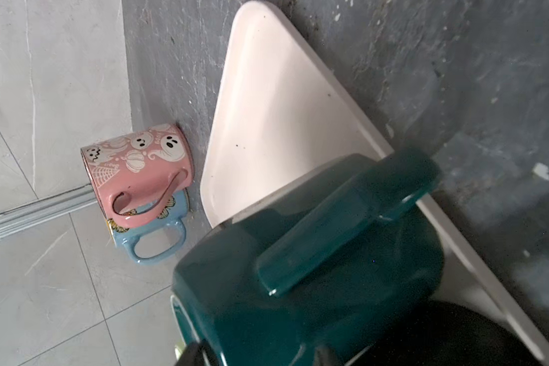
With the camera held level facing south, which way from centre lies the pink mug at pixel <138, 165>, east or west?
east
Would it be false to say the pink mug at pixel <138, 165> is to the left of the teal mug at pixel <317, 267> from the camera's view?
no
If the only one of the pink mug at pixel <138, 165> and the teal mug at pixel <317, 267> left unmoved is the one nearest the lens, is the teal mug at pixel <317, 267> left unmoved?
yes
Moving the pink mug at pixel <138, 165> and the teal mug at pixel <317, 267> only sideways so that one eclipses the other as seen from the camera, which gets eclipsed, the teal mug at pixel <317, 267> or the pink mug at pixel <138, 165>?
the pink mug
